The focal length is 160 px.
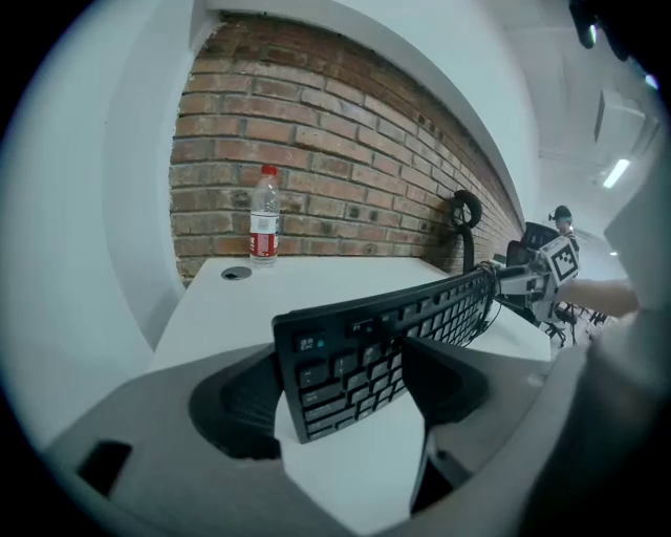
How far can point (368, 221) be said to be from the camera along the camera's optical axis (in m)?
0.511

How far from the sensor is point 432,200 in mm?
604

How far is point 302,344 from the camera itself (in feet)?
0.216

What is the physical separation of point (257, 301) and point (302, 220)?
0.835 ft

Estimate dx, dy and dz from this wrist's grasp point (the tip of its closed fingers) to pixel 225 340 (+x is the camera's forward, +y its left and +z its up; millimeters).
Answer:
(57, 153, -41)

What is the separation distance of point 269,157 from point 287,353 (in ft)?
1.373

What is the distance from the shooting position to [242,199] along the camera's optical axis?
0.332m

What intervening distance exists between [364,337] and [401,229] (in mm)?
584

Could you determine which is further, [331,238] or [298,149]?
[331,238]

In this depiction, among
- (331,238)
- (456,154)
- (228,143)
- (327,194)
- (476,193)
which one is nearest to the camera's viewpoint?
(228,143)

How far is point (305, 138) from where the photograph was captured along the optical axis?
331 mm

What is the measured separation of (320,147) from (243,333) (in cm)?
44.2

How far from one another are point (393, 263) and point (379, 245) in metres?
0.085

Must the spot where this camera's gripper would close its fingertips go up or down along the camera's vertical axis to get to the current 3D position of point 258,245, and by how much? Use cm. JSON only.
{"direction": "up", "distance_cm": 9.8}

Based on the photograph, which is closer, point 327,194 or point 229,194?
point 229,194

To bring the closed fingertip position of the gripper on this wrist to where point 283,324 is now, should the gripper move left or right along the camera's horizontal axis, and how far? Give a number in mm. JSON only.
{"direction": "left", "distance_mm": 31}

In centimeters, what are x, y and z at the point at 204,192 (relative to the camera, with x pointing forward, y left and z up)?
(28.5, 31.5, 17.4)

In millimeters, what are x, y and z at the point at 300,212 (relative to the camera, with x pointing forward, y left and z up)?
(407, 105, 146)

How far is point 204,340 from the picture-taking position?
6.13 inches

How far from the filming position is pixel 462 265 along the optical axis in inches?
39.36

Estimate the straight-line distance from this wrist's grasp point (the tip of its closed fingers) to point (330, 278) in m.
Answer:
0.264

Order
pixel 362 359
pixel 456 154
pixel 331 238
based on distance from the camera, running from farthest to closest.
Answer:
1. pixel 456 154
2. pixel 331 238
3. pixel 362 359

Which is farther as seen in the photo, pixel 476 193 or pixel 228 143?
pixel 476 193

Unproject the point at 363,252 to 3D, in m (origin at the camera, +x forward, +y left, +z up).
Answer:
(0.553, -0.084, 0.051)

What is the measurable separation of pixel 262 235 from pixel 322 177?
22.4cm

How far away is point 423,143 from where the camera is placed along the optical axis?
46.8 centimetres

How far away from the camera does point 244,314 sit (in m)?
0.216
